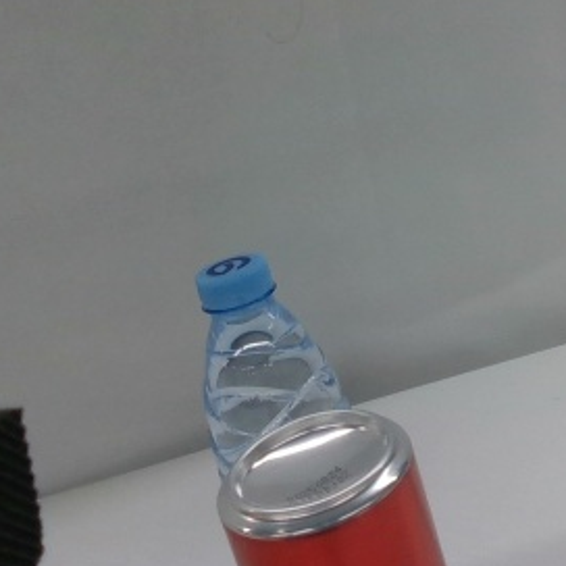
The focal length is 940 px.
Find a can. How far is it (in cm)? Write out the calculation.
Pixel: (321, 498)
Edge pixels: (219, 501), (425, 501)
Apparent span = 425 - 219 = 206 px
Physical span: about 6.7 cm
Distance = focal length * physical span / apparent span = 940 * 6.7 / 206 = 30.6 cm
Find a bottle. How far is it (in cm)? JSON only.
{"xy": [271, 381], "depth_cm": 40.5}
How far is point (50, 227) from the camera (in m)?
0.560
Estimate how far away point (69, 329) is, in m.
0.578
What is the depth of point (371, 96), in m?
0.572
